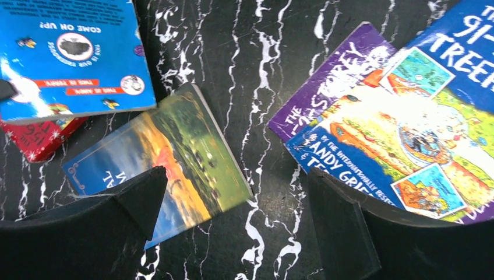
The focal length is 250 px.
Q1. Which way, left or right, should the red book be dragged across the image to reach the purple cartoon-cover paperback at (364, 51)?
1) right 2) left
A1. 1

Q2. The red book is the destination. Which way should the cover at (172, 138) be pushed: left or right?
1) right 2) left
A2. 2

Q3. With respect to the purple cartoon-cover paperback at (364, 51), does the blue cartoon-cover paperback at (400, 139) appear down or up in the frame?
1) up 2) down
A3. 2

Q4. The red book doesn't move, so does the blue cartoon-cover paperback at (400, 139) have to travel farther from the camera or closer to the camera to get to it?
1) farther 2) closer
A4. 1

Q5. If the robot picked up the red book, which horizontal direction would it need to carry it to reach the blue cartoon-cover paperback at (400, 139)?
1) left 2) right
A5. 2

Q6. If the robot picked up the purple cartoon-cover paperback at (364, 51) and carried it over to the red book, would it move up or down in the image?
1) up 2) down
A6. 2

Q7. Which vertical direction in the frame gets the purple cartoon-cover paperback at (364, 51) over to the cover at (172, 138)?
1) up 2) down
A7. 2

